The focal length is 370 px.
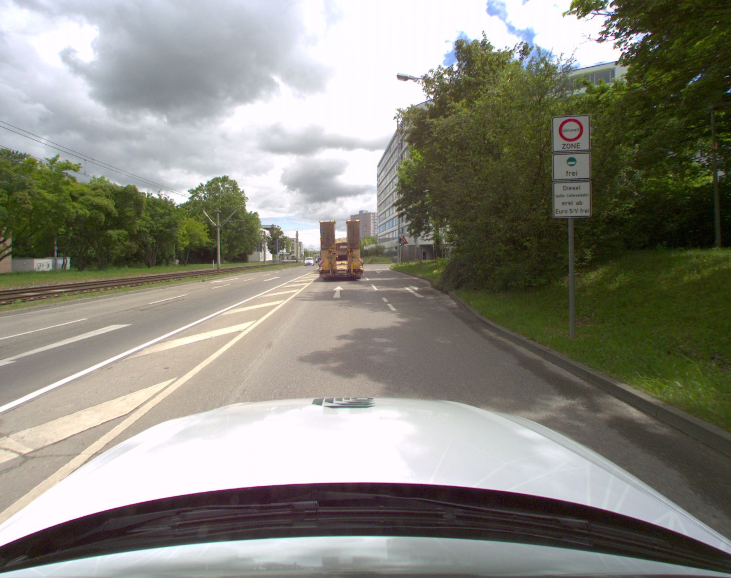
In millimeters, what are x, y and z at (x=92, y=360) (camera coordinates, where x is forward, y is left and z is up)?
(5420, 4088, -1048)

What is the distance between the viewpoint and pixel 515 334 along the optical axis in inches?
272

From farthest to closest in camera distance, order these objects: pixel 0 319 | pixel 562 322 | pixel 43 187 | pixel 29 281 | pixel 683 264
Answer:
1. pixel 43 187
2. pixel 29 281
3. pixel 0 319
4. pixel 683 264
5. pixel 562 322

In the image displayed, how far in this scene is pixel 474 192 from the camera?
1080cm

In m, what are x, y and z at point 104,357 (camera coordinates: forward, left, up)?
(5.58, 4.01, -1.03)

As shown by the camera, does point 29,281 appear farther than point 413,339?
Yes

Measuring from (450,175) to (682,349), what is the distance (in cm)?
790

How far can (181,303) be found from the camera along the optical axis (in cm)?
1200

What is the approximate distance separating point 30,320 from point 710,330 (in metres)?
13.9

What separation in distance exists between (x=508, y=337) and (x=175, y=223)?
41113 millimetres

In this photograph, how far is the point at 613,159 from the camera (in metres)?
10.3

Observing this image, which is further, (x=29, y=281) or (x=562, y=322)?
(x=29, y=281)

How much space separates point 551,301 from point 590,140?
164 inches

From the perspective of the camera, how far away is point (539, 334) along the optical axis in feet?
21.9

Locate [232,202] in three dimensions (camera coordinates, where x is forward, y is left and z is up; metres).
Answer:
(68.79, 25.53, 16.31)

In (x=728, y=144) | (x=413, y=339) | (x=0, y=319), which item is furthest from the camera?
(x=728, y=144)

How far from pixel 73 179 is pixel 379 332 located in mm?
28290

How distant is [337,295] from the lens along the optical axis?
13.8 metres

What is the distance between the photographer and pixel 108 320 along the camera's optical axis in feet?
29.4

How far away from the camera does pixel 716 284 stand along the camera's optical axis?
22.6ft

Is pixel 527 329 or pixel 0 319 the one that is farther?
pixel 0 319

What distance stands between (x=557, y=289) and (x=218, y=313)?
8.81 metres

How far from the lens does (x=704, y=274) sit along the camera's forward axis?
298 inches
